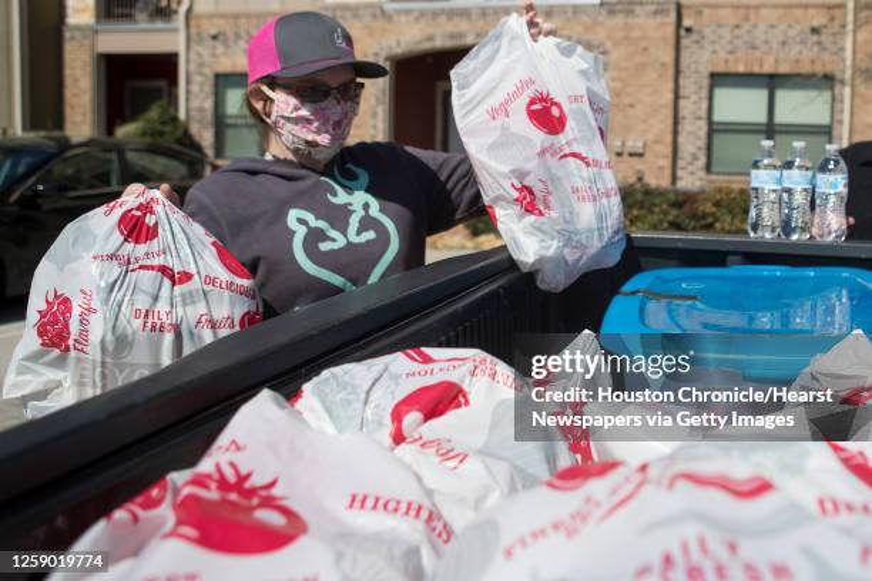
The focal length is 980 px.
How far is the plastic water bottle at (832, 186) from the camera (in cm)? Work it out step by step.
Endpoints: (831, 143), (829, 242)
Physical size ≈ 39.6 cm
Size in the image = √((831 − 829)² + (242 − 143)²) = 99 px
Depth = focal length × physical size / size in the image = 980 × 39.6 / 99 = 392.0 cm
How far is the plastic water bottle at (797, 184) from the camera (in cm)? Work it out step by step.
Endpoints: (797, 140), (797, 240)
Physical size ≈ 39.7 cm
Size in the image = 240 − 140 = 100 px
Depth = focal length × physical size / size in the image = 980 × 39.7 / 100 = 389.1 cm
